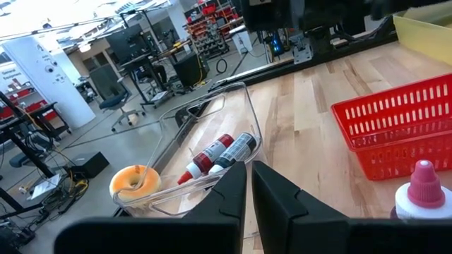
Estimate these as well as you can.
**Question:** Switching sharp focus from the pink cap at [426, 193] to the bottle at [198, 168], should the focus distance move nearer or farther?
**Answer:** farther

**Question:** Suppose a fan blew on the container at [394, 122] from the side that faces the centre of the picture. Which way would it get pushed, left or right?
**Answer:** right

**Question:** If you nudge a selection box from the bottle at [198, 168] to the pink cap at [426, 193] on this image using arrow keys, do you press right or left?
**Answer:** right

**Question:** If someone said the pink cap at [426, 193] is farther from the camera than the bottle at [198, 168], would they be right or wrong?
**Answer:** wrong

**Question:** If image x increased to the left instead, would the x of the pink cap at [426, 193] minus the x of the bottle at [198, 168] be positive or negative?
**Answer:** negative

